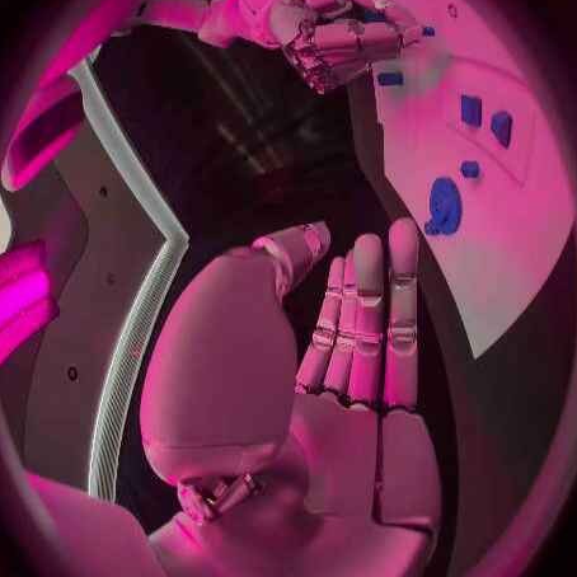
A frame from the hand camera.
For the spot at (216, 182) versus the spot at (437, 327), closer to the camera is the spot at (437, 327).
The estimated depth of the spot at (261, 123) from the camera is 0.968 m.
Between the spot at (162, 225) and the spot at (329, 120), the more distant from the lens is the spot at (162, 225).
